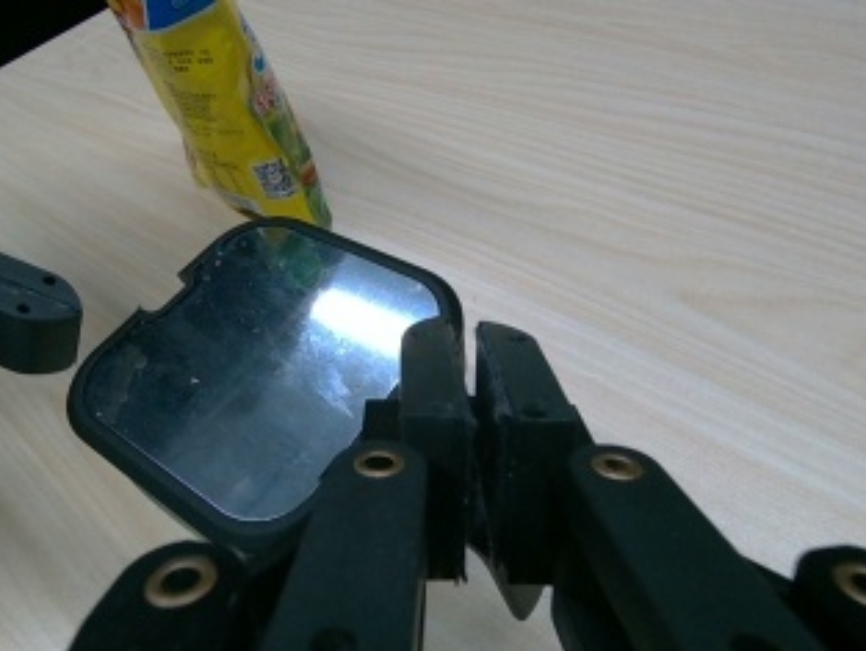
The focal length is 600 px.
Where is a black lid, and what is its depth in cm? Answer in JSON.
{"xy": [253, 386], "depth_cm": 12.0}
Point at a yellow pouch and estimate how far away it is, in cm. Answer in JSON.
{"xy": [219, 95], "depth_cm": 22.1}
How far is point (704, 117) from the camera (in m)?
0.302
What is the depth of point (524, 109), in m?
0.325
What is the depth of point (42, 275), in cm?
15.4
